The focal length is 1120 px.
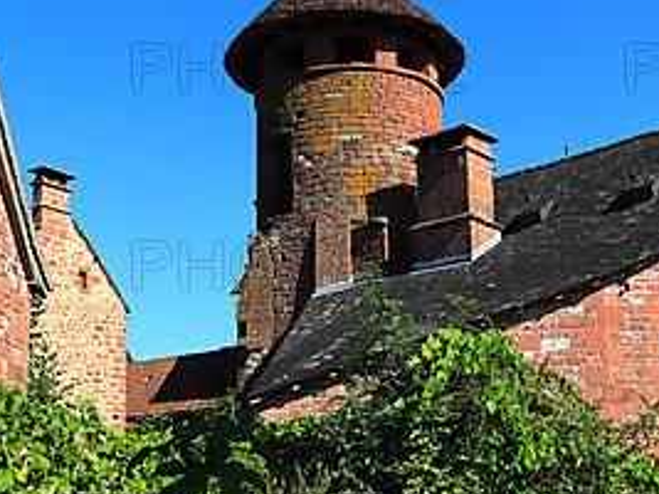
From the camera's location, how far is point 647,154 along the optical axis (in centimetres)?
2224

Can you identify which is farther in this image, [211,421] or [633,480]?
[633,480]

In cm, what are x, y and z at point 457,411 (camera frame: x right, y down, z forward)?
(131, 168, 1135)

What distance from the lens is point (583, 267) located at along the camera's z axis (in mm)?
18571

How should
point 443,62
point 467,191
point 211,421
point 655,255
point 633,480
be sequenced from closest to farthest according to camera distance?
point 211,421 < point 633,480 < point 655,255 < point 467,191 < point 443,62

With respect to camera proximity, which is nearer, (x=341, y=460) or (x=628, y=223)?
(x=341, y=460)

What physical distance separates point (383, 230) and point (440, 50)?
202 inches

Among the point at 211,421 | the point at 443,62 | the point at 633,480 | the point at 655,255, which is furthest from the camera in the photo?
the point at 443,62

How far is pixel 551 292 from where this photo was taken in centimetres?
1804

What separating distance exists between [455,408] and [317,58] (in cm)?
1536

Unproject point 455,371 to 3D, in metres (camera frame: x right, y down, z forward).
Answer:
(1.32, 1.31, 11.65)

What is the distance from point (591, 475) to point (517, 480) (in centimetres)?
77

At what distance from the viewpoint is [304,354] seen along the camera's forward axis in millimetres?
21585

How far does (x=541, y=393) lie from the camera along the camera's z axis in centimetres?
1171

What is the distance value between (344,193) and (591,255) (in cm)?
724

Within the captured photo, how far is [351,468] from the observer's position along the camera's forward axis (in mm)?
11792

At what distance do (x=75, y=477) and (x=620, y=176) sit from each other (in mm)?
17183

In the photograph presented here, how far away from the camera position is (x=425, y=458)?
440 inches

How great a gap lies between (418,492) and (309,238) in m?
14.3

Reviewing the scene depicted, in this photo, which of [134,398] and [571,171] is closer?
[571,171]

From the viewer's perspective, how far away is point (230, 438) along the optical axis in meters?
2.51

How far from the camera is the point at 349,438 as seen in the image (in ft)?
39.2

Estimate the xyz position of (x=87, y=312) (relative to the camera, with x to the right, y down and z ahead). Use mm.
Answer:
(-5110, 1394, 23910)
